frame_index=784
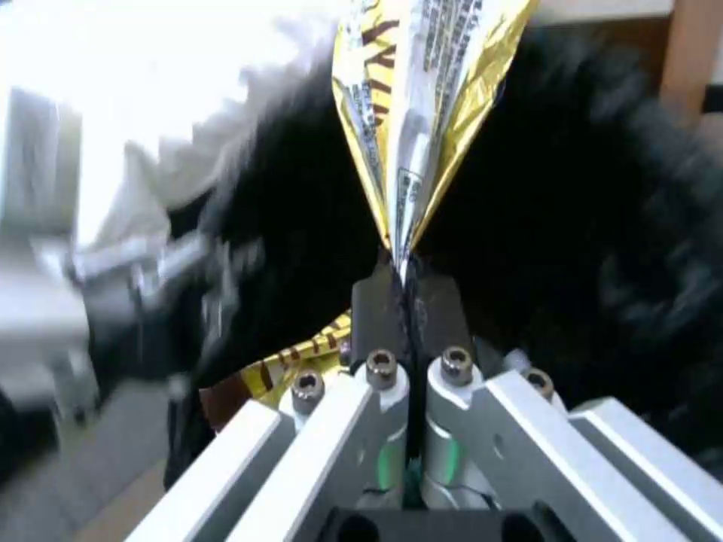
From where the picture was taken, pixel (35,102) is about 40.9cm away.
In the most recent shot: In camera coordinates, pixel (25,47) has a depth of 41.0cm.
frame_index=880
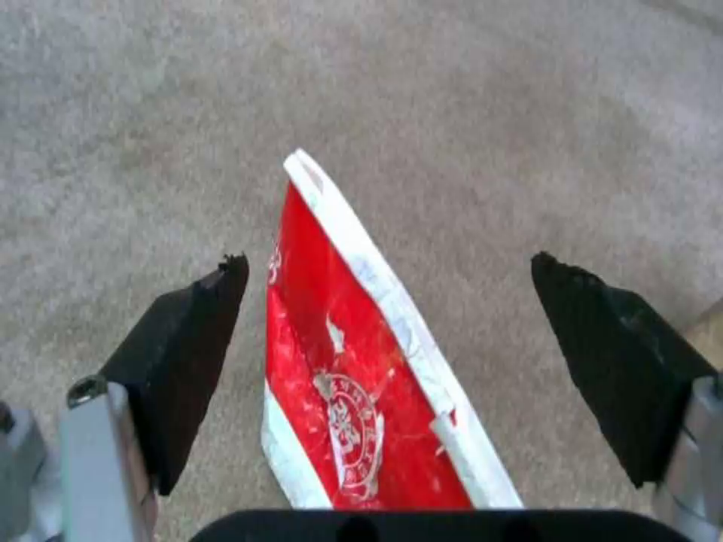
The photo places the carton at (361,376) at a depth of 15.8cm.
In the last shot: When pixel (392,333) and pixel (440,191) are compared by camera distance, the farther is pixel (440,191).
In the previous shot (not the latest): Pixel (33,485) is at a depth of 56.6cm.
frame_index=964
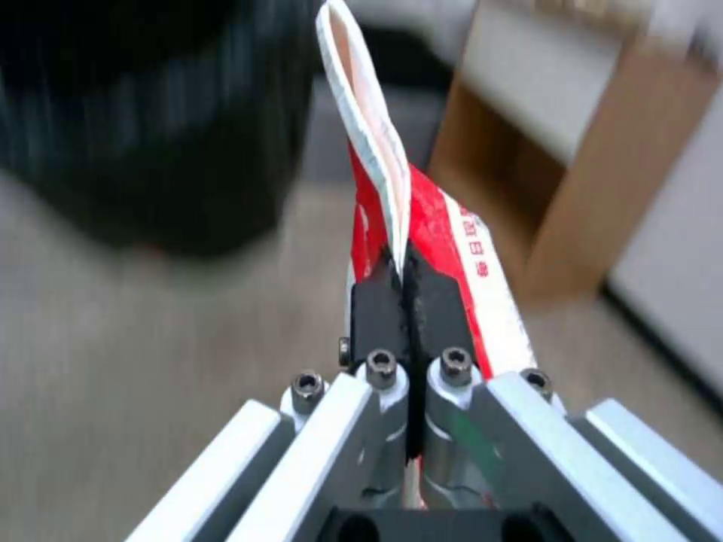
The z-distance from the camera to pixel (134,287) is 61.9cm.
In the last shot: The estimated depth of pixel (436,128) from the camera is 100.3cm.
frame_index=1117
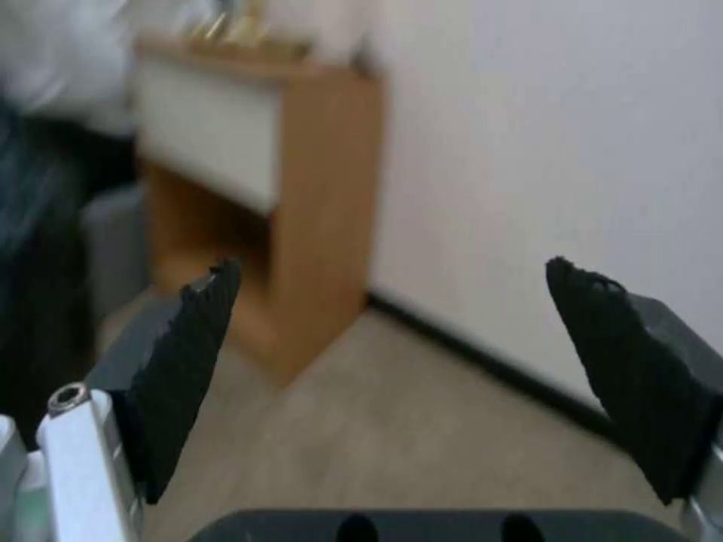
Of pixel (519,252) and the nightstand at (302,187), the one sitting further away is pixel (519,252).
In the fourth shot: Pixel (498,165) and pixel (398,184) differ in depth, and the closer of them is pixel (498,165).
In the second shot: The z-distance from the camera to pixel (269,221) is 23.5cm.
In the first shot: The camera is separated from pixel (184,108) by 50.2cm.
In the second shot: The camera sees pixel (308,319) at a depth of 17.3cm.
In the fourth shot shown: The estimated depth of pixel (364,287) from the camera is 89.8cm.
